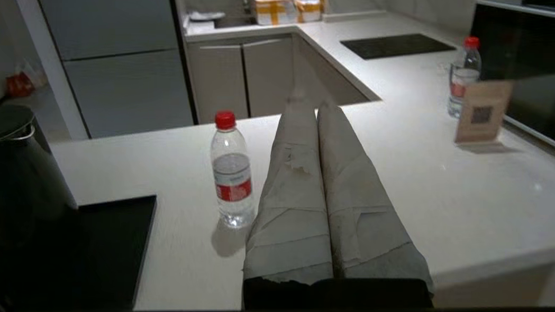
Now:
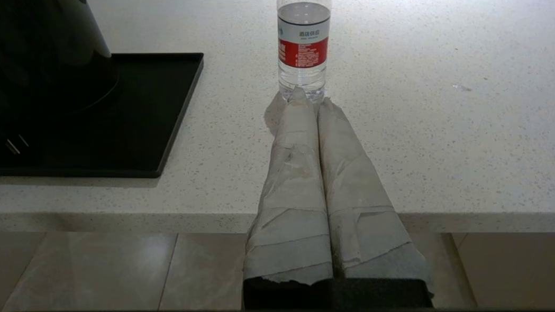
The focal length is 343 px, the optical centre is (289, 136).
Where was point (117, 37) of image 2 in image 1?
[80, 189]
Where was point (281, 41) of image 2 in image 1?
[217, 184]
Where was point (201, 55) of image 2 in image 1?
[154, 196]
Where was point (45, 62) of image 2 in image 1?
[32, 230]
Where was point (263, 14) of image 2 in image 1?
[201, 150]
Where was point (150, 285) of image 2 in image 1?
out of view
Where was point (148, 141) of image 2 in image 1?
[121, 279]
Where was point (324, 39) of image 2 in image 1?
[247, 179]
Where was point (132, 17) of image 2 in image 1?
[89, 167]
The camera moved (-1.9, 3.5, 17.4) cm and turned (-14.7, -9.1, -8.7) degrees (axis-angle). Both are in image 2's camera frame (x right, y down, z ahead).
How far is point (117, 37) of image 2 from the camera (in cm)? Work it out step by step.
Same point in image 1: (80, 189)
Lens distortion: small
With the camera's turn undone = (80, 189) rotated by (14.7, 9.1, 8.7) degrees = (149, 74)
Disparity in y = 74 − 37 = 37 px
Pixels from centre = 74 − 136 = -62 px
Depth = (focal length × move down − pixels from centre × move ahead) / disparity = (343 × 3.5 − (-62) × 17.4) / 37 = (1200.5 − (-1078.8)) / 37 = 2279.3 / 37 = 61.6 cm
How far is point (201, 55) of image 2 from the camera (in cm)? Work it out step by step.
Same point in image 1: (154, 196)
Lens distortion: small
With the camera's turn undone = (154, 196) rotated by (14.7, 9.1, 8.7) degrees = (214, 91)
Disparity in y = 91 − 55 = 36 px
Pixels from centre = 91 − 136 = -45 px
Depth = (focal length × move down − pixels from centre × move ahead) / disparity = (343 × 3.5 − (-45) × 17.4) / 36 = (1200.5 − (-783)) / 36 = 1983.5 / 36 = 55.1 cm
